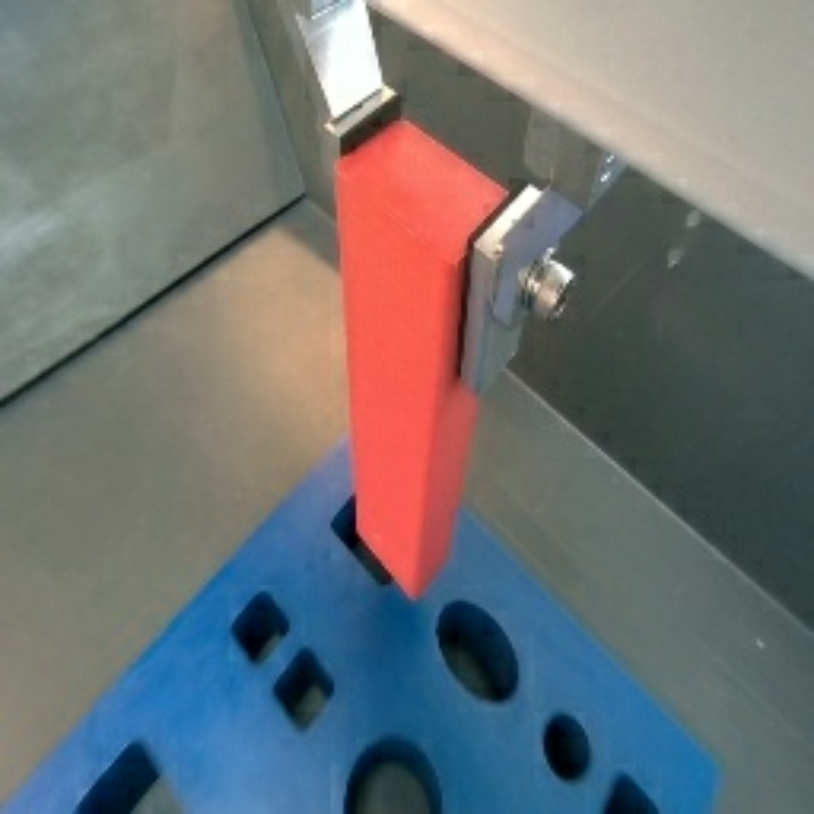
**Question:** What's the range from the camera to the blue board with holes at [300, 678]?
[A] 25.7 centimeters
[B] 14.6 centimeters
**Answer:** A

